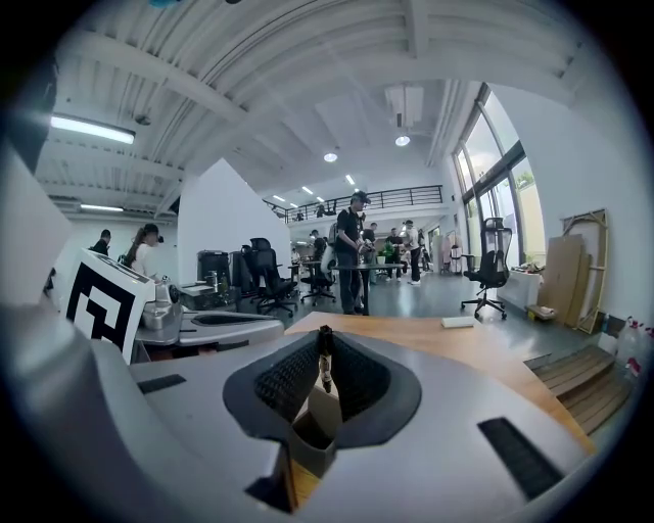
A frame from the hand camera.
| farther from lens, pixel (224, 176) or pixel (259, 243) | pixel (224, 176) |
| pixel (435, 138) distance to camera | 3.44 m |
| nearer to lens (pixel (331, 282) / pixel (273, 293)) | pixel (273, 293) |
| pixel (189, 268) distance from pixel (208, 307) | 1.66 m |
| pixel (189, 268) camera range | 2.13 m |
